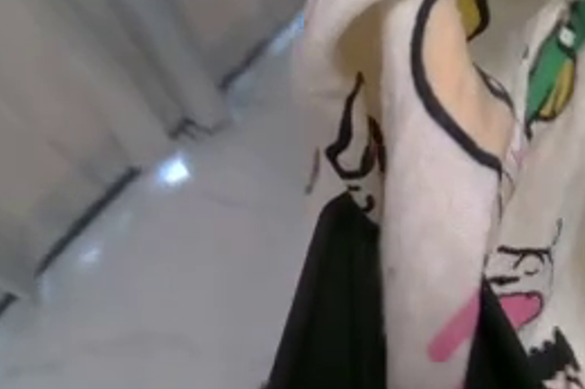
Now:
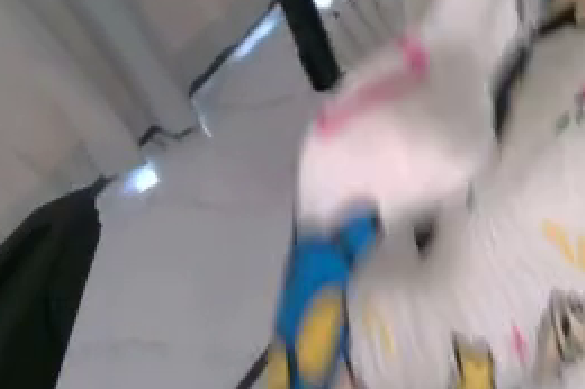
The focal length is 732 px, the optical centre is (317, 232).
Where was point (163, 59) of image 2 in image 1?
[197, 54]
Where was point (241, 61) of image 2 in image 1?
[276, 56]
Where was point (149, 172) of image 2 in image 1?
[179, 164]
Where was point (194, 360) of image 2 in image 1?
[218, 359]
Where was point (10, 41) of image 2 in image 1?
[47, 31]
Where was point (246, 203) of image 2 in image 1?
[275, 202]
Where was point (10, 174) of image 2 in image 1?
[41, 162]
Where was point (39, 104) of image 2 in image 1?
[73, 94]
